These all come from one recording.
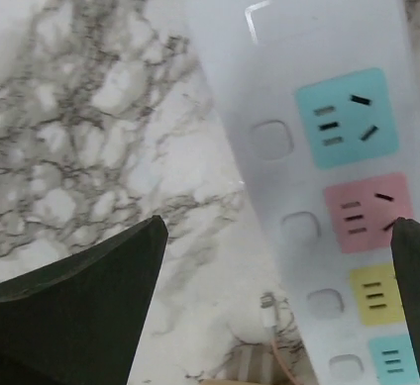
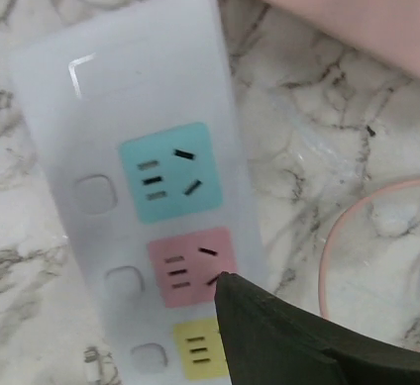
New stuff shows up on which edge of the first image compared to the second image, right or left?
Left
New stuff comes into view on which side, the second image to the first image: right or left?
Left
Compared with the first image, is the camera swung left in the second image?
No
